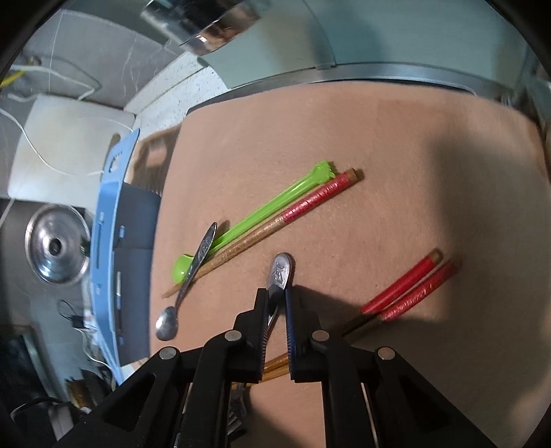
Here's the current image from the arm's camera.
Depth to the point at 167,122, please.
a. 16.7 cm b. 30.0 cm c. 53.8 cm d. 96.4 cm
b
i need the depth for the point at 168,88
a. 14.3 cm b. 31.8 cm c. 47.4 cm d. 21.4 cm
b
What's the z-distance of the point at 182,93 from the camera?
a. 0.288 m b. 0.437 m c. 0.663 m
a
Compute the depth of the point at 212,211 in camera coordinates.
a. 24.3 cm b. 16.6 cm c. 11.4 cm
b
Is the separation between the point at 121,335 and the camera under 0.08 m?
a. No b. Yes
a
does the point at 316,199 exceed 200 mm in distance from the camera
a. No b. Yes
a
